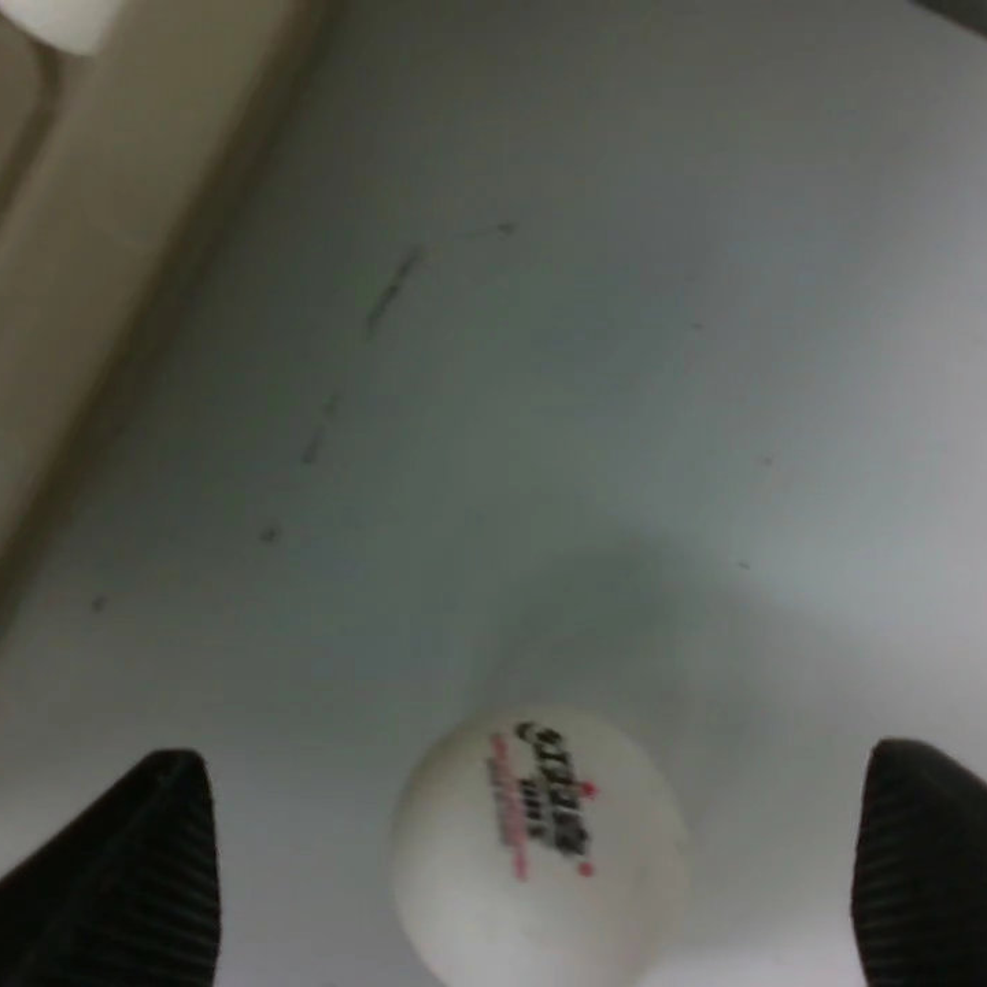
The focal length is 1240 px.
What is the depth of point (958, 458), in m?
0.18
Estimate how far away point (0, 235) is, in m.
0.10
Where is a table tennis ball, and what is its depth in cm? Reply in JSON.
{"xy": [540, 841], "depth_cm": 14.8}
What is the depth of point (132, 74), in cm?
10.0
